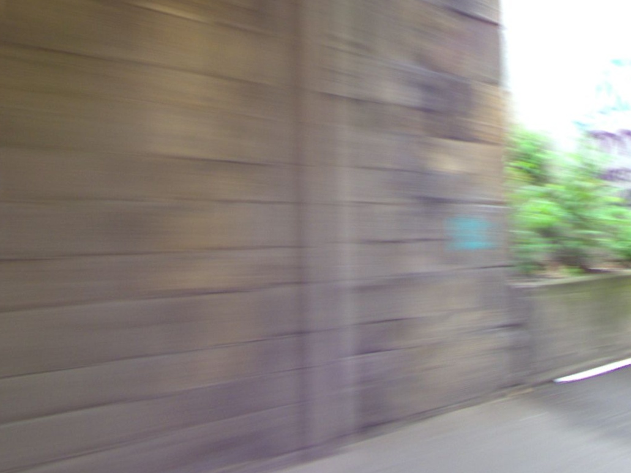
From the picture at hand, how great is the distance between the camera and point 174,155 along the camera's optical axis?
2.96 meters

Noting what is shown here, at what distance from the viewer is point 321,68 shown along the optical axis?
338 cm

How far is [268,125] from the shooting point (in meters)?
3.25

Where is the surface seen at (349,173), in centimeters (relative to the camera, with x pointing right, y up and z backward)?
(21, 36, -358)

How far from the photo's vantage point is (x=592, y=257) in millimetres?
5509

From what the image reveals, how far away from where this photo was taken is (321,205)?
11.2ft

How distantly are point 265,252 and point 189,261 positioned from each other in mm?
415

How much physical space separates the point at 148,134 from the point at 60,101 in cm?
39

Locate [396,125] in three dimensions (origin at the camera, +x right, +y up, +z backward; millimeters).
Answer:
(517, 672, -3765)

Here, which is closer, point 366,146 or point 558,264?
point 366,146

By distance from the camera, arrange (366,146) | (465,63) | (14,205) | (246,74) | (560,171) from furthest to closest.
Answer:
(560,171) > (465,63) > (366,146) > (246,74) > (14,205)

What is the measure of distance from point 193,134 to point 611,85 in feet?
17.4

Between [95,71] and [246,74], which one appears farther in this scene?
[246,74]

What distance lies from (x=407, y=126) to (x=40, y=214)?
218 cm

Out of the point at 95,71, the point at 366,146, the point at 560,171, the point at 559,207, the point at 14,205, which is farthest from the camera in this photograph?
the point at 560,171

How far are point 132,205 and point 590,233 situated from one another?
4.54 meters

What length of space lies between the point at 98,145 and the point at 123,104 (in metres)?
0.21

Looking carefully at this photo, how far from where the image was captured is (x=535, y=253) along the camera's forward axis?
15.9 feet

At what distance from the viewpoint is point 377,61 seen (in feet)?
12.0

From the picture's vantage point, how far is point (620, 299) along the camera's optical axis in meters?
5.29

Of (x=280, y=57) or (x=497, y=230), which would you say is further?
(x=497, y=230)

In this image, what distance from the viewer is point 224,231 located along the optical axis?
3.09 metres

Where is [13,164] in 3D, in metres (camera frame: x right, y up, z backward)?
(-1.21, 0.28, -2.58)
